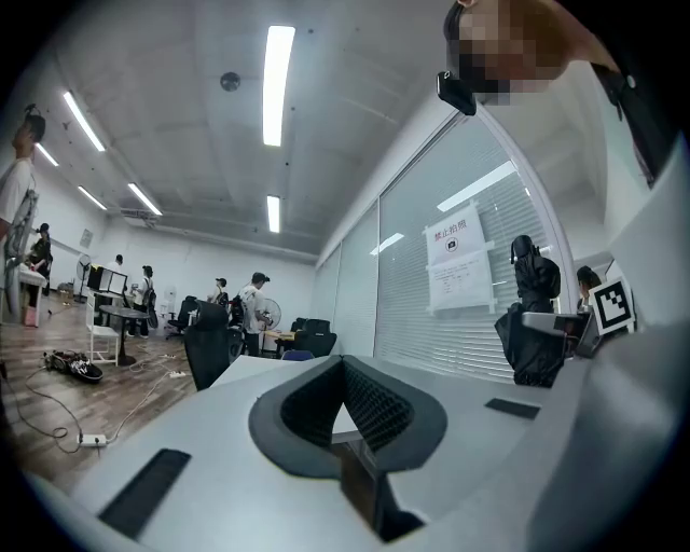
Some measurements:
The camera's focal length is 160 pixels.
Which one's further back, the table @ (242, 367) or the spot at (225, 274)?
The spot at (225, 274)
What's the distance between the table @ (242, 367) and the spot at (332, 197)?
Approximately 318.3 cm
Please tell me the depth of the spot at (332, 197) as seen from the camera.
Approximately 314.6 cm
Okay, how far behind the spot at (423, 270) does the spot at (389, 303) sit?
Approximately 25.1 cm
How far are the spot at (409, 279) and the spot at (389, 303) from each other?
Approximately 23.9 cm
